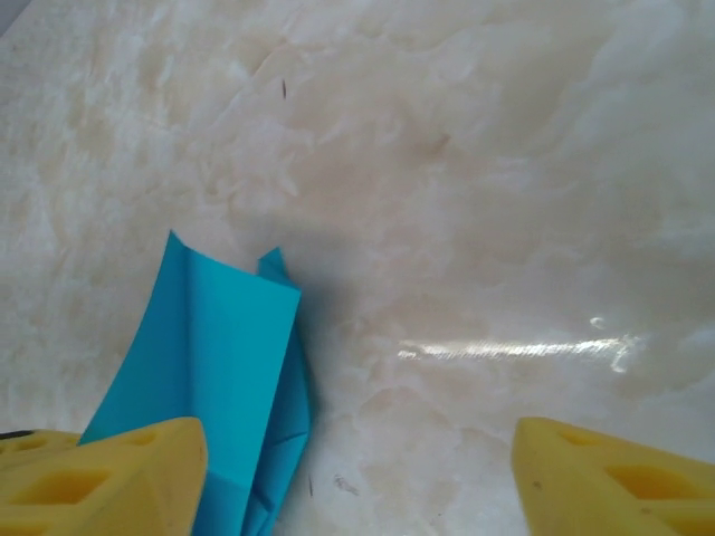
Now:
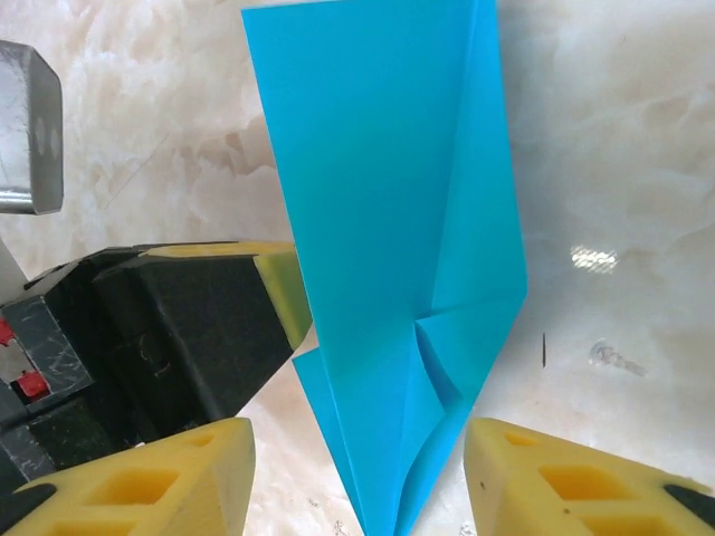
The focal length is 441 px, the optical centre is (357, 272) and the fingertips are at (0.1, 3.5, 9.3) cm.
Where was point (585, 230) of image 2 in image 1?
[323, 402]
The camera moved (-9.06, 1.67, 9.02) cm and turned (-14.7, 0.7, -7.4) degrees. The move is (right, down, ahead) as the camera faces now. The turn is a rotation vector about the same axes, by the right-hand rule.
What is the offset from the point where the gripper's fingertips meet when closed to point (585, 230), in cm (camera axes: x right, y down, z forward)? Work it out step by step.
In image 1: (323, 402)
Lens distortion: small
Without the rotation = (323, 402) rotated by (14.7, -0.7, 7.4) degrees = (310, 280)
Disparity in x = 310 - 585 = -275 px
Pixels from centre = 310 - 357 = -47 px
Depth = (focal length * move right - pixels from centre * move ahead) / disparity = (441 * (-9.06) - (-47) * 9.02) / (-275) = (-3995.46 - (-423.94)) / (-275) = -3571.52 / (-275) = 13.0 cm
Right of the camera = (x - centre x) * depth / focal length = (585 - 357) * 13.0 / 441 = 6.7 cm
Down from the camera = (y - centre y) * depth / focal length = (230 - 272) * 13.0 / 441 = -1.2 cm
From the fingertips = (right, down, depth) - fingertips = (6.7, -1.2, 13.0) - (0.1, 3.5, 9.3) = (6.6, -4.7, 3.7) cm
Between the fingers? no
